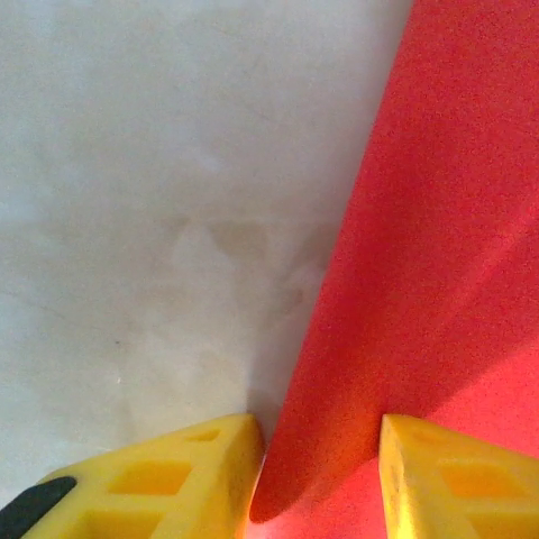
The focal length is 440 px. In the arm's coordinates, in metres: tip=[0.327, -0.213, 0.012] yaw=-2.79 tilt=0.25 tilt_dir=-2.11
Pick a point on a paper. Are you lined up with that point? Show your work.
Paper: at (499, 247)
Spot straight below the gripper: (315, 434)
Offset right in the image ≈ 0.038 m
Offset up in the image ≈ 0.039 m
Image right, in the arm's axes = (cos(yaw), sin(yaw)) = (cos(-2.79), sin(-2.79)) = (-0.939, -0.344)
Image up, in the arm's axes = (-sin(yaw), cos(yaw)) = (0.344, -0.939)
Move = offset right × image right + offset up × image up = 0.038 × (-0.939, -0.344) + 0.039 × (0.344, -0.939) = (-0.022, -0.050) m
New position = tip + move = (0.327, -0.213) + (-0.022, -0.050) = (0.305, -0.263) m
Distance to move = √((-0.022)² + (-0.050)²) = 0.055 m
Lined up (within 0.02 m)? 0.055 ≥ 0.02, so no
